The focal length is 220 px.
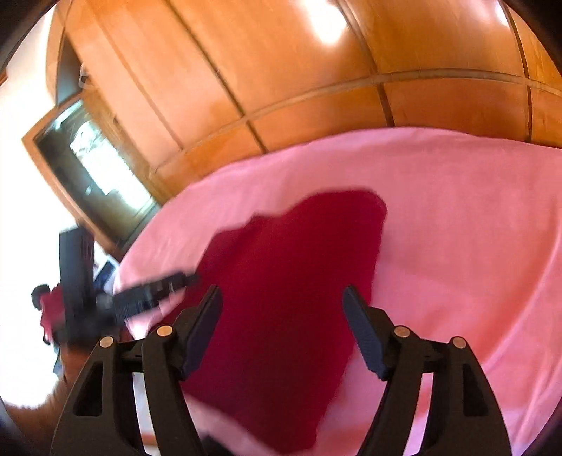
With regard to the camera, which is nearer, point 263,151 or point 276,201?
point 276,201

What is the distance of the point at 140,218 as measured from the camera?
271.1 centimetres

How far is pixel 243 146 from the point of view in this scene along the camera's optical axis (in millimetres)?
650

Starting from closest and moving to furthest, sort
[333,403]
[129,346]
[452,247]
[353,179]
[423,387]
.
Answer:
[129,346]
[423,387]
[333,403]
[452,247]
[353,179]

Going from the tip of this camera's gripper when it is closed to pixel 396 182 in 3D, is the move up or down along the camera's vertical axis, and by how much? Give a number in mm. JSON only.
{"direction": "up", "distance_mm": 113}

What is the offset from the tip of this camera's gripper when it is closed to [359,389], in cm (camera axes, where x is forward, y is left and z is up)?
(0.7, -6.3, -9.1)

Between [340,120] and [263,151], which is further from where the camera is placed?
[263,151]

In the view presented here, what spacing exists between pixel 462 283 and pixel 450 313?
32 mm

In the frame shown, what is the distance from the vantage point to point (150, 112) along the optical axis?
674 millimetres

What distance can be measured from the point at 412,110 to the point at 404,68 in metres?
0.097

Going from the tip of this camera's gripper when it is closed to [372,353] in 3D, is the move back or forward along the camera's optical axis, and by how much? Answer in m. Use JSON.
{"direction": "back", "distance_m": 0.059}

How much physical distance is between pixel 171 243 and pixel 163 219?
0.180 metres

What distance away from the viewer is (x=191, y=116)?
0.623m

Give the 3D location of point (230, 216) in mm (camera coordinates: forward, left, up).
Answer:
(437, 106, 38)

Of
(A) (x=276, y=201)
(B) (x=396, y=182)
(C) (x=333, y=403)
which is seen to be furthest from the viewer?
(A) (x=276, y=201)

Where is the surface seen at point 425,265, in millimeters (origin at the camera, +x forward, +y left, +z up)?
(180, -143, -30)

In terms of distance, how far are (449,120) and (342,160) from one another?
0.271 metres

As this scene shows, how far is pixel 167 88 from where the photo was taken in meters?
0.549

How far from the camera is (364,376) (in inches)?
5.60

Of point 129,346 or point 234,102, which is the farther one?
point 234,102

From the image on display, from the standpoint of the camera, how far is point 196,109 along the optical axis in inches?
23.39

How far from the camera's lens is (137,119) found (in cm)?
73.5

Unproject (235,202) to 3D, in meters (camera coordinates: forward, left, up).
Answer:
(0.469, 0.104, 0.073)

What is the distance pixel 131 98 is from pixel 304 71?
31.35 inches

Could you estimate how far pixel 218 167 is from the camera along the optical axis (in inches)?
30.99

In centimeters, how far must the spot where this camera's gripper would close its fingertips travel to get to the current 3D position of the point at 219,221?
35.1

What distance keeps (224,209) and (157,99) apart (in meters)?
0.590
